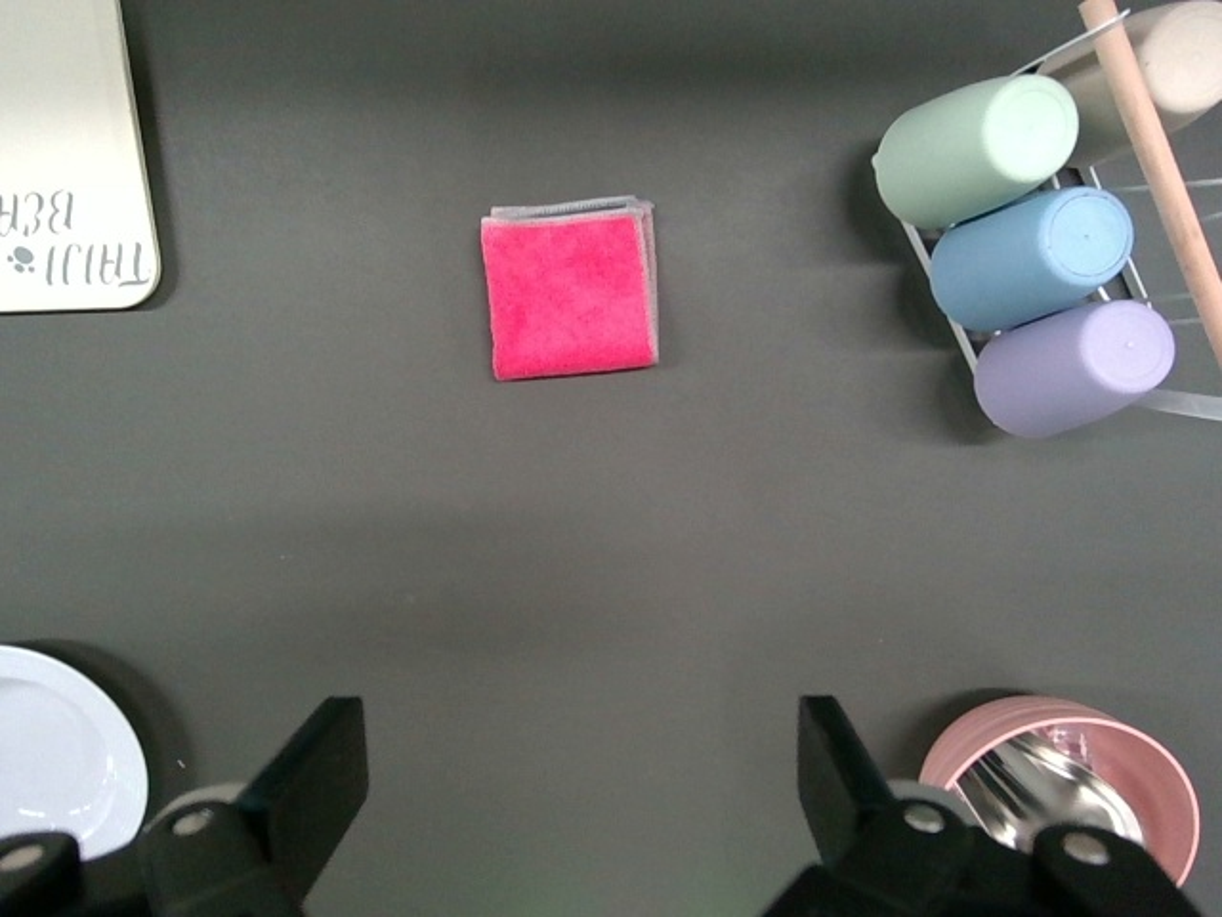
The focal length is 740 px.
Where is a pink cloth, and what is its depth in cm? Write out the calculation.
Position in the image: (569, 266)
Edges: (565, 204), (580, 374)
Apparent size = sqrt((580 - 565)**2 + (374 - 204)**2) = 171 px
Actual size ~ 12.1 cm
Depth = focal length * actual size / apparent size = 740 * 12.1 / 171 = 52.4 cm
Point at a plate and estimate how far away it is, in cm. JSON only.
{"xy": [73, 774], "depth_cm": 62.3}
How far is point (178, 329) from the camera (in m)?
0.558
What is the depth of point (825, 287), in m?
0.545
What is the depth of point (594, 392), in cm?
56.3
